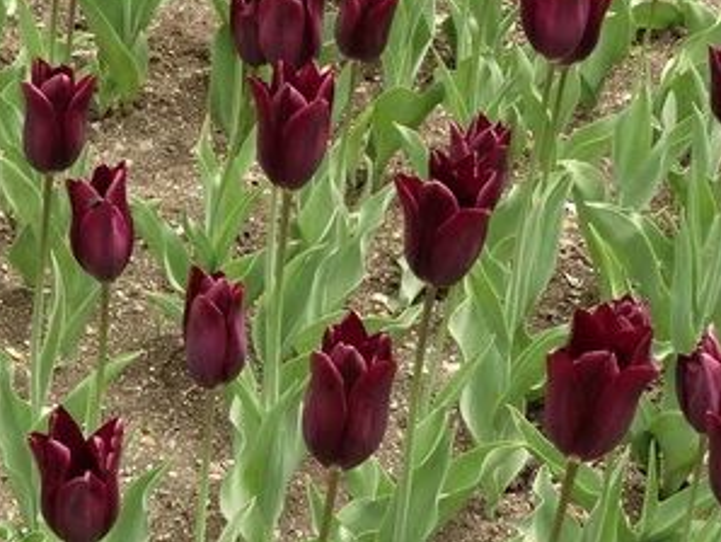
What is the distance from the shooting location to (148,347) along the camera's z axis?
3901mm

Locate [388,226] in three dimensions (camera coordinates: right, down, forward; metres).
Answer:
(0.05, -0.08, 4.35)

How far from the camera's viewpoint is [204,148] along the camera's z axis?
12.9 ft

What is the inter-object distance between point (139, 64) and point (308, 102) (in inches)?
65.8

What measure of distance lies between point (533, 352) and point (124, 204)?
0.89m

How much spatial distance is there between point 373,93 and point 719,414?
7.55ft

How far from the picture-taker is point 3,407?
3.30 metres

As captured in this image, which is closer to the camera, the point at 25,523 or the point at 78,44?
the point at 25,523

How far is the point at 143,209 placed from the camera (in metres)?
3.78

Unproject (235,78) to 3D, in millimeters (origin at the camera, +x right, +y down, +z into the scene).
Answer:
(-220, -340, 4275)

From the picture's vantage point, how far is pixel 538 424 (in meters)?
3.84

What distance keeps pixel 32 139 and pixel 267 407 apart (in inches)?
23.4

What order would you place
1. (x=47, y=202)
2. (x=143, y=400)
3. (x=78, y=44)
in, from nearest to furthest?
1. (x=47, y=202)
2. (x=143, y=400)
3. (x=78, y=44)

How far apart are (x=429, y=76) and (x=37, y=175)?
1186mm

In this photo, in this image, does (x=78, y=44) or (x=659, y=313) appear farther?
(x=78, y=44)

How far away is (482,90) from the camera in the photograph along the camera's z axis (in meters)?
4.26

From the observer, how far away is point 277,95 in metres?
2.87

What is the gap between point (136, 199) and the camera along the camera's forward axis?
4.01 meters

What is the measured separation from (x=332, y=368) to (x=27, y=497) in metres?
1.01

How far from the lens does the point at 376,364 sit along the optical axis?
2.37 m

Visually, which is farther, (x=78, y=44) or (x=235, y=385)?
(x=78, y=44)

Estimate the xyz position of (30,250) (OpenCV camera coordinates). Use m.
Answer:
(-0.53, -0.03, 3.86)

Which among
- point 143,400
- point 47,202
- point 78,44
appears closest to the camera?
point 47,202
